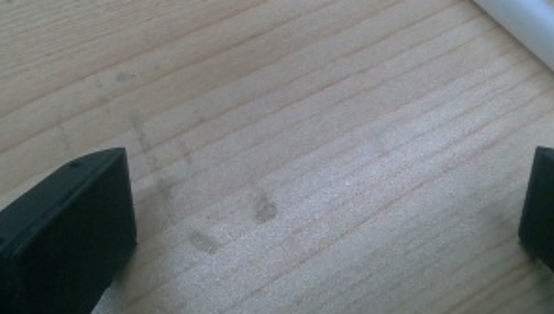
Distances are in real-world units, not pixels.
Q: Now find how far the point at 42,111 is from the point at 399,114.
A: roughly 0.103 metres
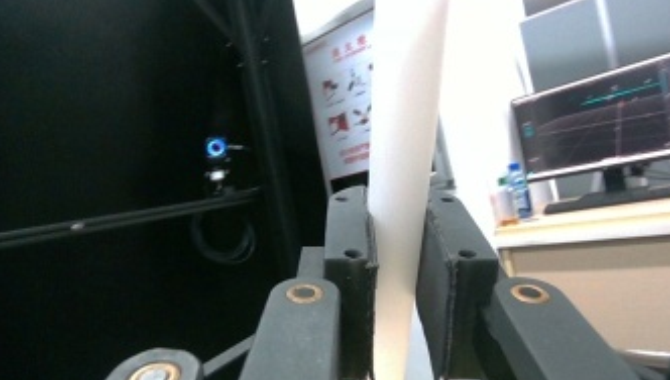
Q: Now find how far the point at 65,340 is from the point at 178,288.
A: roughly 0.356 metres
